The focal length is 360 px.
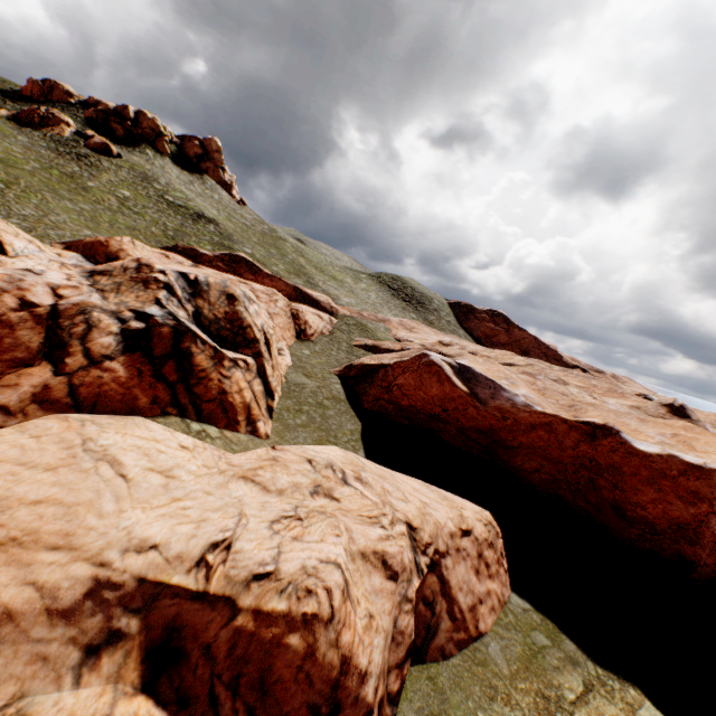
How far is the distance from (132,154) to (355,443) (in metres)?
56.1

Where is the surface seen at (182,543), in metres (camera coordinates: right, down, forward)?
(-4.24, 4.48, 8.66)

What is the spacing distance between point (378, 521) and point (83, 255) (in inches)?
946

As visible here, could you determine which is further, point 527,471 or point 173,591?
point 527,471

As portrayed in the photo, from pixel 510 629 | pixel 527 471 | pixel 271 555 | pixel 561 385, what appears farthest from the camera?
pixel 561 385

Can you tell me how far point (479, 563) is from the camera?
14.9m

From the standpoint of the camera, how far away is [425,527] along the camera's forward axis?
44.1ft

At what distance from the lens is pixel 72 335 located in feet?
41.8

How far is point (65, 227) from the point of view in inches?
1077

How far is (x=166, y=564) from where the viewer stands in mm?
8195

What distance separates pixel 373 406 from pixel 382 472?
8654mm

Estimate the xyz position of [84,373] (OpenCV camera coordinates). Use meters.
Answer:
(-9.50, 0.52, 12.43)

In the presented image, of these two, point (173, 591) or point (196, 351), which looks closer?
point (173, 591)

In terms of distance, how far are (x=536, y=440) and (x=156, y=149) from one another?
65366 mm

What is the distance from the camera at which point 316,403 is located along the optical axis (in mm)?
23141

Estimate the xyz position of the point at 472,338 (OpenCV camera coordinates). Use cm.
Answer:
(2072, -354, 6469)

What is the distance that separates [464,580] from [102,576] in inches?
473

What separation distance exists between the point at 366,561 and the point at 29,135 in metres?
59.4

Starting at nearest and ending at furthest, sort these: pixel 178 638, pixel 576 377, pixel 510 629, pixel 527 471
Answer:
pixel 178 638
pixel 510 629
pixel 527 471
pixel 576 377

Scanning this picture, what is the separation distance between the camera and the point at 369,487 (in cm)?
1373

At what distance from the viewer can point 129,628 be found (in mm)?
7301

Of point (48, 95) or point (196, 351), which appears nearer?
point (196, 351)

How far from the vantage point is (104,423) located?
11.7 m
